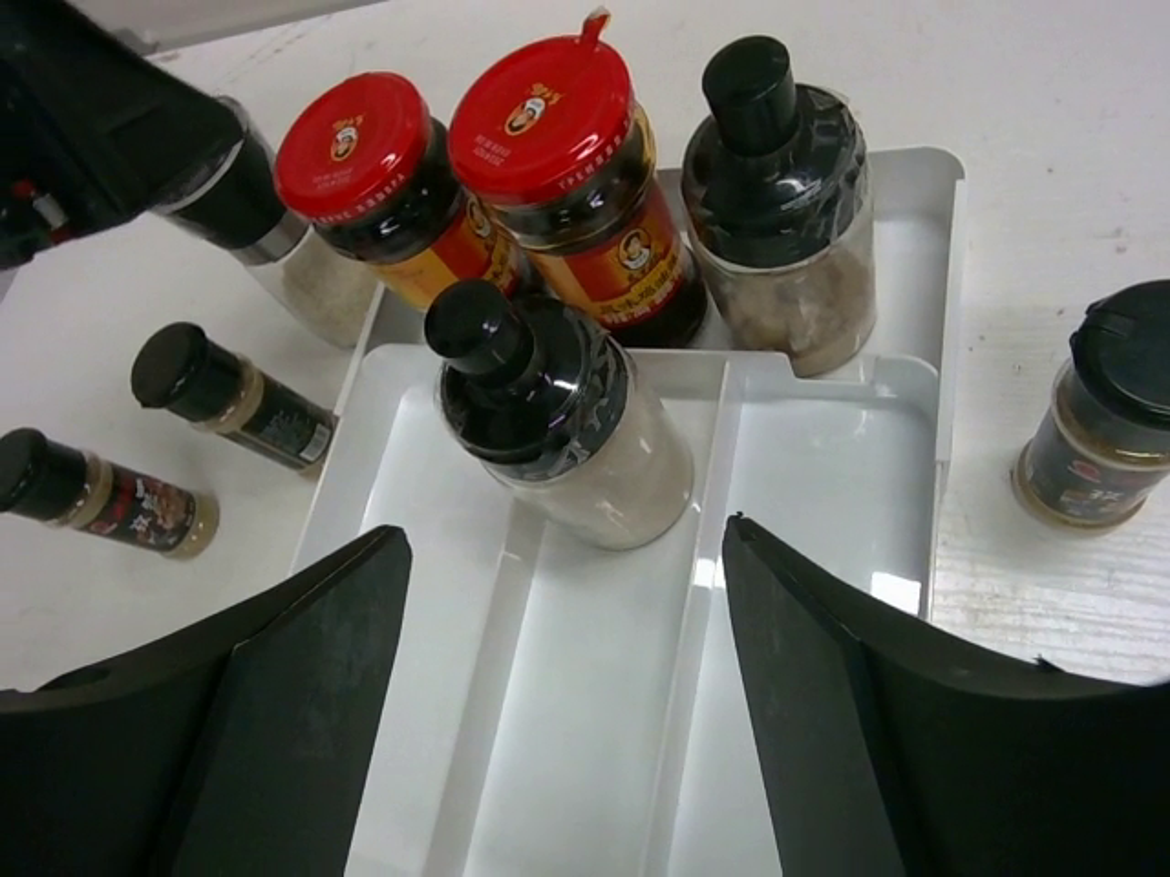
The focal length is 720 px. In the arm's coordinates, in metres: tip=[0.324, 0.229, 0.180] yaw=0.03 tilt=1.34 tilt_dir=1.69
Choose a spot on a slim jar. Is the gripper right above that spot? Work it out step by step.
Slim jar: at (59, 485)
Where the gripper would land: (724, 657)
Error right in the picture ≈ -0.281 m
Error up in the picture ≈ 0.080 m
Picture right, in the arm's axes = (cos(yaw), sin(yaw)) = (cos(0.03), sin(0.03)) = (1.000, 0.030)
Picture up, in the arm's axes = (-sin(yaw), cos(yaw)) = (-0.030, 1.000)
Move = error right × picture right + error up × picture up = -0.281 × (1.000, 0.030) + 0.080 × (-0.030, 1.000) = (-0.283, 0.072) m
Target = tip + move = (0.324, 0.229) + (-0.283, 0.072) = (0.041, 0.301) m
Length of the move = √((-0.283)² + 0.072²) = 0.292 m
Lined up (within 0.02 m)? 0.292 ≥ 0.02, so no
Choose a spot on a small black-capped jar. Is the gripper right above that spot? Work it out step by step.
Small black-capped jar: at (209, 384)
Where the gripper would land: (724, 657)
Error right in the picture ≈ -0.194 m
Error up in the picture ≈ 0.113 m
Picture right, in the arm's axes = (cos(yaw), sin(yaw)) = (cos(0.03), sin(0.03)) = (1.000, 0.030)
Picture up, in the arm's axes = (-sin(yaw), cos(yaw)) = (-0.030, 1.000)
Move = error right × picture right + error up × picture up = -0.194 × (1.000, 0.030) + 0.113 × (-0.030, 1.000) = (-0.197, 0.107) m
Target = tip + move = (0.324, 0.229) + (-0.197, 0.107) = (0.127, 0.336) m
Length of the move = √((-0.197)² + 0.107²) = 0.224 m
Lined up (within 0.02 m)? 0.224 ≥ 0.02, so no
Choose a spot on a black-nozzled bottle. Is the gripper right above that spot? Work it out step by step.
Black-nozzled bottle: at (542, 397)
Where the gripper would land: (724, 657)
Error right in the picture ≈ -0.024 m
Error up in the picture ≈ 0.059 m
Picture right, in the arm's axes = (cos(yaw), sin(yaw)) = (cos(0.03), sin(0.03)) = (1.000, 0.030)
Picture up, in the arm's axes = (-sin(yaw), cos(yaw)) = (-0.030, 1.000)
Move = error right × picture right + error up × picture up = -0.024 × (1.000, 0.030) + 0.059 × (-0.030, 1.000) = (-0.026, 0.058) m
Target = tip + move = (0.324, 0.229) + (-0.026, 0.058) = (0.298, 0.287) m
Length of the move = √((-0.026)² + 0.058²) = 0.064 m
Lined up (within 0.02 m)? 0.064 ≥ 0.02, so no
